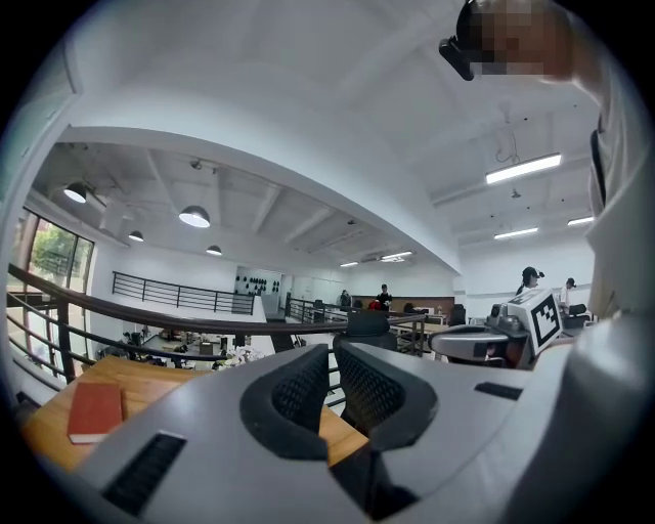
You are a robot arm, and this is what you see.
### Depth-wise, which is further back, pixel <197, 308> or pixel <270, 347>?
pixel <197, 308>

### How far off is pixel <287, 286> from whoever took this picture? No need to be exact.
approx. 6.8 m

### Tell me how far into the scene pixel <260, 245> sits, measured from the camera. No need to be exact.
approx. 6.2 m

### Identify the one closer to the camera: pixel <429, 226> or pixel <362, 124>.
pixel <362, 124>

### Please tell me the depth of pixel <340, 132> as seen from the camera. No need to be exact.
approx. 1.6 m

